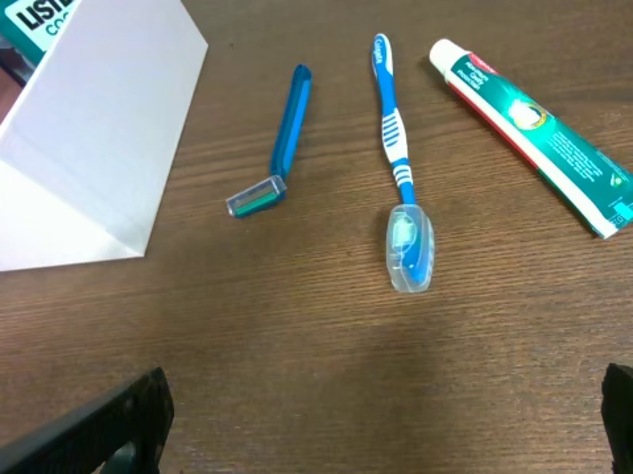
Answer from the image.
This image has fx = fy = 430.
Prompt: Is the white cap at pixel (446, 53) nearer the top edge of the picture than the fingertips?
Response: Yes

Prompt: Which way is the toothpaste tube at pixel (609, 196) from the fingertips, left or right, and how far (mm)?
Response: Right by 104 mm

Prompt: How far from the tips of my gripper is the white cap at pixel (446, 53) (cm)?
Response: 20.7 cm

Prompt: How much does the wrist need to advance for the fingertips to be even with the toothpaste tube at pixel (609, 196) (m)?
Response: 0.110 m

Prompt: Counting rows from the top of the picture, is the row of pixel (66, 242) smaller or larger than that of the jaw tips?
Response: Smaller

